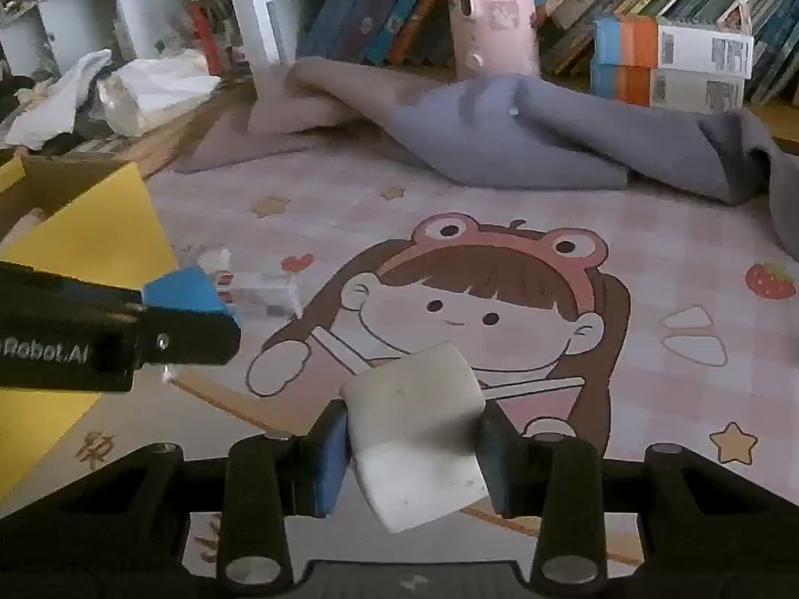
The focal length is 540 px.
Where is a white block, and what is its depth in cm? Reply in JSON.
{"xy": [415, 434], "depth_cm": 12.8}
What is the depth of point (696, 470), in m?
0.076
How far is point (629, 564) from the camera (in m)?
0.188
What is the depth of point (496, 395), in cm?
27.3
